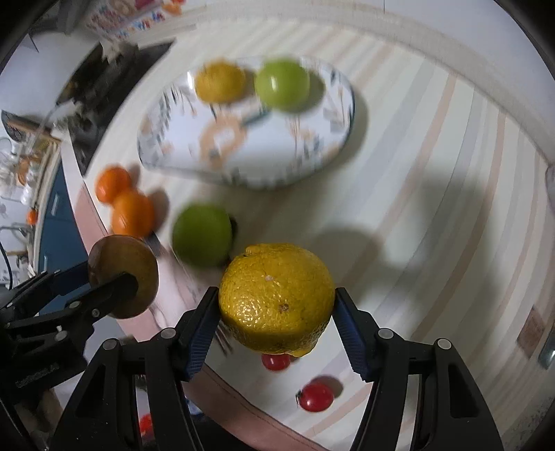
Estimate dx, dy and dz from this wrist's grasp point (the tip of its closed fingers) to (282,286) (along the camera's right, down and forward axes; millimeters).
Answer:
(2, -15, -41)

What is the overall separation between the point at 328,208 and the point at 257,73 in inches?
5.78

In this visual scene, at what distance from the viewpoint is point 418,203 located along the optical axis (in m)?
0.158

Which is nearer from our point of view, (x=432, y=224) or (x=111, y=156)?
(x=432, y=224)

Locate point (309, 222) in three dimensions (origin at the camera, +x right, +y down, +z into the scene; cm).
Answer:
(3.0, -1.1, 18.5)

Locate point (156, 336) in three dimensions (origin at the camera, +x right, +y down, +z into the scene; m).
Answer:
(-0.047, 0.040, 0.068)

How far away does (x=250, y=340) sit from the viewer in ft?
0.295

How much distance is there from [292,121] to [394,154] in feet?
0.343

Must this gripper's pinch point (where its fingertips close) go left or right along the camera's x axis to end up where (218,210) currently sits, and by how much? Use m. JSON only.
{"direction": "left", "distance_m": 0.049}

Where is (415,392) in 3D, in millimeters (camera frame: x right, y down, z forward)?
(137, 155, 134)

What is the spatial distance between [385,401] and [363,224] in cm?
15.0

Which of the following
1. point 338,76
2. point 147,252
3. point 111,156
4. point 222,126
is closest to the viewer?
point 147,252

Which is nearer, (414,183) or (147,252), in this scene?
(147,252)

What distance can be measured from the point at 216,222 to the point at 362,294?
0.135m

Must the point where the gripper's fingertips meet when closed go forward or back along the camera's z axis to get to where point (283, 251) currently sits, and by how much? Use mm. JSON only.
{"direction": "back", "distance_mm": 28}

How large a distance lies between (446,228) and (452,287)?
0.054m

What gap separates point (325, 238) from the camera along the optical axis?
180 mm

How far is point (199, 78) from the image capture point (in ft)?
0.564

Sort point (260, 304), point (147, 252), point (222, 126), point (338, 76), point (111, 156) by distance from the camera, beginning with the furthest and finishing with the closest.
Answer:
point (111, 156), point (222, 126), point (338, 76), point (147, 252), point (260, 304)

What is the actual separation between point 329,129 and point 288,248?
5.13 inches

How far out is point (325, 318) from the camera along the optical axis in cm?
9.4

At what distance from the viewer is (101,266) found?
0.355 ft

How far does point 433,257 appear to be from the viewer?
0.149 meters

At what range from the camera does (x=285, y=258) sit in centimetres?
9.6

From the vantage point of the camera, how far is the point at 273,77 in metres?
0.151

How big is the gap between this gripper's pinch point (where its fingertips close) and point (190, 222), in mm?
90

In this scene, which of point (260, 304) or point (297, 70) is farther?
point (297, 70)
